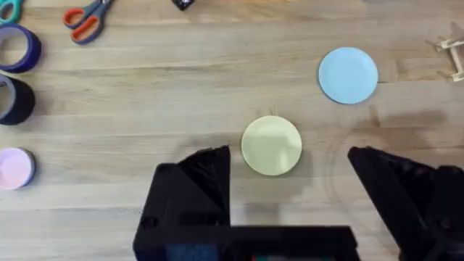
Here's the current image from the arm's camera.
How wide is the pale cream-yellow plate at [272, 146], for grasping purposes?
approx. 118 mm

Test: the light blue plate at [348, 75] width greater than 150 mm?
nope

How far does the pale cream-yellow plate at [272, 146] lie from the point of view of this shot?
approx. 514 mm

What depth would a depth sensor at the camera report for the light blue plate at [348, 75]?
approx. 521 mm

